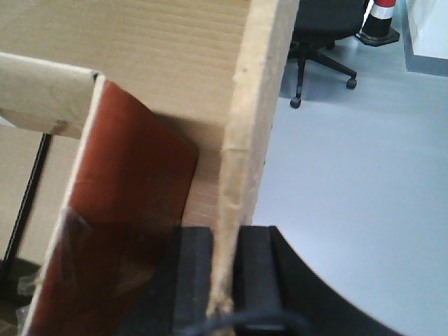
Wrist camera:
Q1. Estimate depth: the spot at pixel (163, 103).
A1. 29.4 cm.

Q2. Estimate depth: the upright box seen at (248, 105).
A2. 10.4 cm.

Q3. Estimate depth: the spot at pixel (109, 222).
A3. 17.7 cm.

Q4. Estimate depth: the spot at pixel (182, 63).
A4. 30.2 cm.

